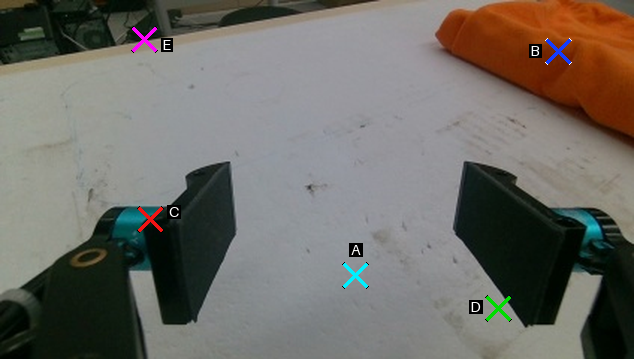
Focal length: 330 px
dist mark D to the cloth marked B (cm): 23.2
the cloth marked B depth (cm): 26.5
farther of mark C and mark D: mark D
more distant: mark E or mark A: mark E
